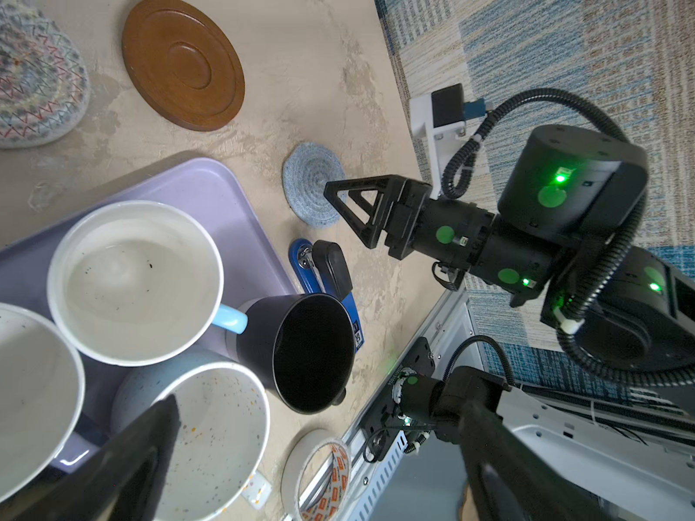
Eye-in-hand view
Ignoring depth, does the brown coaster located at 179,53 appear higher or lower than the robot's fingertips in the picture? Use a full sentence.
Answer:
The brown coaster located at 179,53 is higher in the picture.
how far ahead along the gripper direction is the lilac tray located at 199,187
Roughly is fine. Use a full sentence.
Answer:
Ignoring sideways offset, the lilac tray located at 199,187 is ahead of the fingertips along the gripper's pointing direction by 218 mm.
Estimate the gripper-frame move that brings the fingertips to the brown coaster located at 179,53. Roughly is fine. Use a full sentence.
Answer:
The displacement from the fingertips to the brown coaster located at 179,53 in the end-effector frame is 125 mm left, 121 mm up and 262 mm forward.
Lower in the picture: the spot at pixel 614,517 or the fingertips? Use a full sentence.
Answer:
In the picture, the spot at pixel 614,517 appears lower than the fingertips.
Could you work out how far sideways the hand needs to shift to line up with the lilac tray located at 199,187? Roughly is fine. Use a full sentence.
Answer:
Measured sideways from the fingers, the position of the lilac tray located at 199,187 is 110 mm left.
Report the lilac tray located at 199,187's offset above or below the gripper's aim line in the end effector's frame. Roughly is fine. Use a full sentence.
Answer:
For the arm to point straight at the lilac tray located at 199,187, its up/down shift in the gripper's own frame is 13 mm up.
